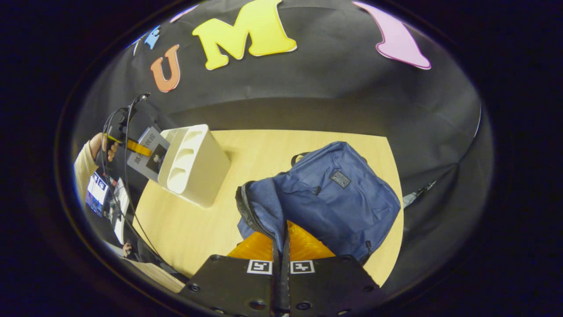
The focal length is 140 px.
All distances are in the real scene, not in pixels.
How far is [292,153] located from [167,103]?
2.632 feet

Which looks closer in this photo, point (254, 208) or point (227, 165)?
point (254, 208)

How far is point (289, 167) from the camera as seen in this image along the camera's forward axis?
478mm

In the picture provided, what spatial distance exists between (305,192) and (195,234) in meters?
0.413

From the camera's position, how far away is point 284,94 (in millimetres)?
400

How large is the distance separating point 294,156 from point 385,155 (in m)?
0.337

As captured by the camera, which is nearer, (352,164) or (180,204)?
(352,164)

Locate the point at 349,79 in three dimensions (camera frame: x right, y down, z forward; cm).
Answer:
(19.2, -28.3, 28.5)

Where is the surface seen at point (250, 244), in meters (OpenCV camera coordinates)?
(-0.022, 0.064, 0.098)

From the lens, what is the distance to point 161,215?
0.463 m

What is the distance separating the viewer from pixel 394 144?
412 millimetres

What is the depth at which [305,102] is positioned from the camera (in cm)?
40.8

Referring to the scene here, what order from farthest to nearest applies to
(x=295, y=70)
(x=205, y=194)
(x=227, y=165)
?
(x=227, y=165), (x=205, y=194), (x=295, y=70)

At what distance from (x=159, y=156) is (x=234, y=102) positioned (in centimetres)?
38.6

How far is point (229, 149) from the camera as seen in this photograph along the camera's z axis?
0.591 m

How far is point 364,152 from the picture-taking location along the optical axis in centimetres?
44.1

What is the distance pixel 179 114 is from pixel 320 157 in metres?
0.821

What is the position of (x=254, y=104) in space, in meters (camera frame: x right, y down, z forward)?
(-0.090, -0.279, 0.471)

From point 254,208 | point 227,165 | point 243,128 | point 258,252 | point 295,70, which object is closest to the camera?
point 258,252

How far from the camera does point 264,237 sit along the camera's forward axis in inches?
4.37

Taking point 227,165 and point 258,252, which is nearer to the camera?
point 258,252

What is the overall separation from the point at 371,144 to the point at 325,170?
27.7cm

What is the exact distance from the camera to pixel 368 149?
0.441 metres
